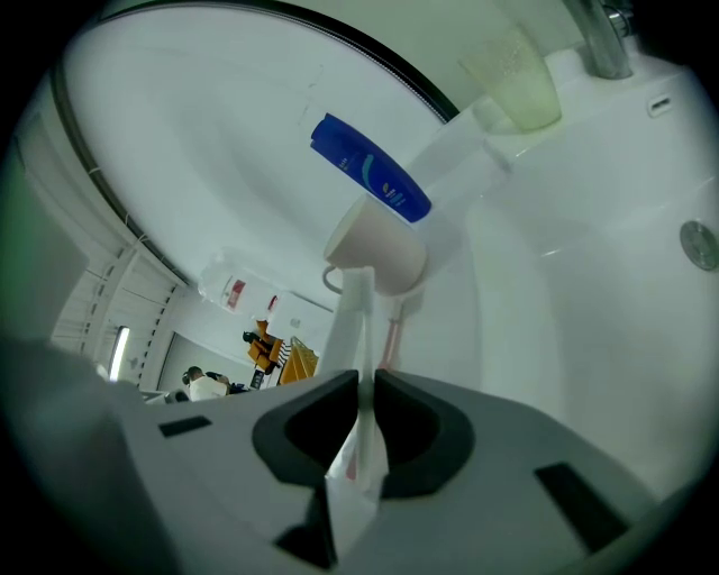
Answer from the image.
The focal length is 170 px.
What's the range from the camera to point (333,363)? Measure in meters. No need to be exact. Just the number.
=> 0.21
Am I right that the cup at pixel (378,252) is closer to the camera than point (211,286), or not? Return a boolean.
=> true
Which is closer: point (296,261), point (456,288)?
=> point (456,288)
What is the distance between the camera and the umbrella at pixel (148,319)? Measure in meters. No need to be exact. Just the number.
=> no umbrella visible
